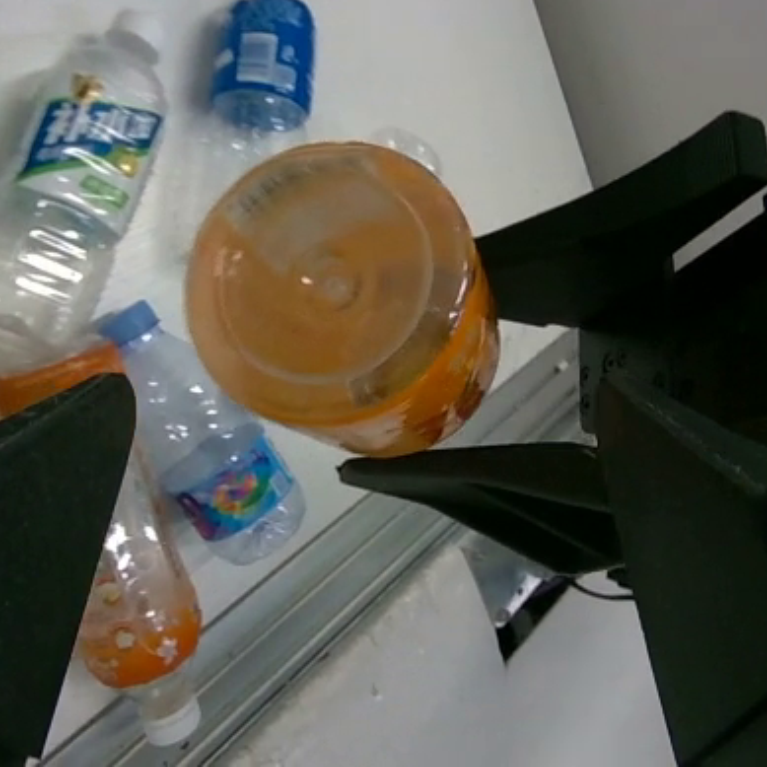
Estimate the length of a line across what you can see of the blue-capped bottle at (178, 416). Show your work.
Actual span ~ 16.4 cm
Edges: (102, 322), (282, 544)
Span in pixels = sqrt((282 - 102)**2 + (544 - 322)**2) = 286 px
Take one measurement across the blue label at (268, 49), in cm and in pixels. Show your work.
Actual span ~ 6.0 cm
Edges: (221, 41), (314, 57)
Span in pixels = sqrt((314 - 221)**2 + (57 - 41)**2) = 94 px
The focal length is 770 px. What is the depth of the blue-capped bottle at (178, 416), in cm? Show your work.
Distance from the camera = focal length * actual span / span in pixels = 770 * 16.4 / 286 = 44.2 cm
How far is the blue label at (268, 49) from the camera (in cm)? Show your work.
Distance from the camera = focal length * actual span / span in pixels = 770 * 6.0 / 94 = 49.1 cm
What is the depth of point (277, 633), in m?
0.507
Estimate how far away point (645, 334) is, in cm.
23.8
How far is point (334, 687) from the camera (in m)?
0.528
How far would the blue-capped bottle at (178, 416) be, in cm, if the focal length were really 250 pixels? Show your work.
Distance from the camera = focal length * actual span / span in pixels = 250 * 16.4 / 286 = 14.3 cm
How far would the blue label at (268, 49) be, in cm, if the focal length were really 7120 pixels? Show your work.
Distance from the camera = focal length * actual span / span in pixels = 7120 * 6.0 / 94 = 454.5 cm
